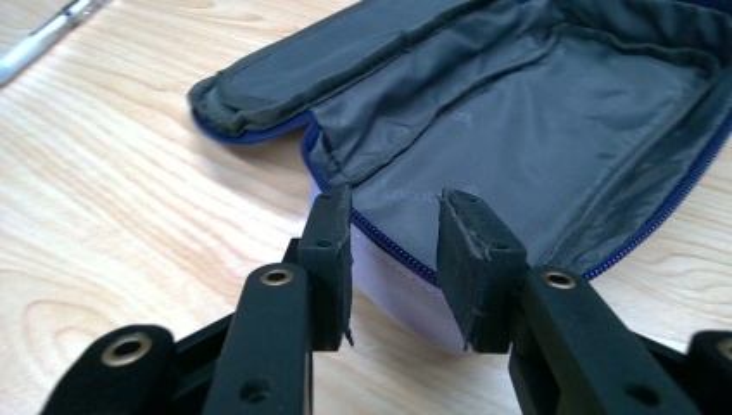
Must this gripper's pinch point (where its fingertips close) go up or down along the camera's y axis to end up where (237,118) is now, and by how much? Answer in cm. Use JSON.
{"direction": "up", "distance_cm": 5.2}

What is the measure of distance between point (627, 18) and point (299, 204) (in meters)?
0.23

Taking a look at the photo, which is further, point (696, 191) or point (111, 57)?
point (111, 57)

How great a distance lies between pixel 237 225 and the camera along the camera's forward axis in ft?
0.58

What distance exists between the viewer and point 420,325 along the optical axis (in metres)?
0.14

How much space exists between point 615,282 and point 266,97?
18.5 centimetres

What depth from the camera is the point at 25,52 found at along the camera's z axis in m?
0.26

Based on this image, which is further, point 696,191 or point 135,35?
point 135,35

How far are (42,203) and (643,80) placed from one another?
336 millimetres

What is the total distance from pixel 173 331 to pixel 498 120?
188 millimetres

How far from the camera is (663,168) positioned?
0.586ft

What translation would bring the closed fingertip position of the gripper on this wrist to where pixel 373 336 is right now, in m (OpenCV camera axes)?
(-0.006, 0.043, 0.033)

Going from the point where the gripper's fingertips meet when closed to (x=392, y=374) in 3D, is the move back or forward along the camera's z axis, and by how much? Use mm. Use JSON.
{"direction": "forward", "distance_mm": 25}

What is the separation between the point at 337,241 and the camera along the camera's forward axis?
7.7cm

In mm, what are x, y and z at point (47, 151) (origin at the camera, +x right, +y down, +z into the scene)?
(-179, -31, 210)

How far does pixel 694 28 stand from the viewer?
217 mm

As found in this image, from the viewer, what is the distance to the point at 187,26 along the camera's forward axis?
0.914ft

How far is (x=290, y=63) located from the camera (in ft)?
0.71

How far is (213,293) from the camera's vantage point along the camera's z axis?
15.8 cm

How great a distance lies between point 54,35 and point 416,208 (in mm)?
302

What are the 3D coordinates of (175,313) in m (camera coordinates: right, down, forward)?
(-0.078, 0.044, 0.153)

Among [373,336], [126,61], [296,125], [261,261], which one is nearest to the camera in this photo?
[373,336]

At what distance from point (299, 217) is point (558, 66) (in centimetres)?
18.3

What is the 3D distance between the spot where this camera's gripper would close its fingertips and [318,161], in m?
0.09

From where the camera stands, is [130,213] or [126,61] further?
[126,61]

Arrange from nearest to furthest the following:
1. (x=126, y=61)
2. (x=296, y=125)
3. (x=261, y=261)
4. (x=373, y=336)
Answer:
(x=373, y=336)
(x=261, y=261)
(x=296, y=125)
(x=126, y=61)

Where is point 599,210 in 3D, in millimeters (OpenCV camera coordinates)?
(106, 1, 169)
